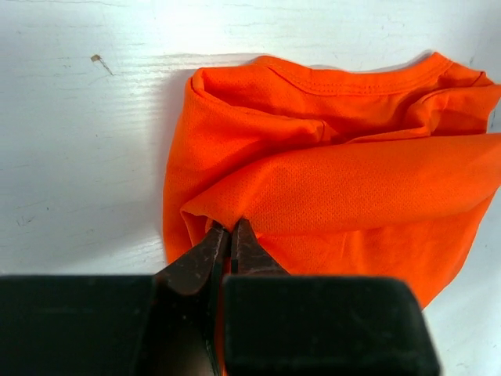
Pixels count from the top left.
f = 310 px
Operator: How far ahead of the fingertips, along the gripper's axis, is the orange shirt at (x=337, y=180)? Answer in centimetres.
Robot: About 2.0 centimetres, forward only.
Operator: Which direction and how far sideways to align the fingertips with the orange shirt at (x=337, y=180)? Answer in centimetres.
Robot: About 5.2 centimetres to the right.
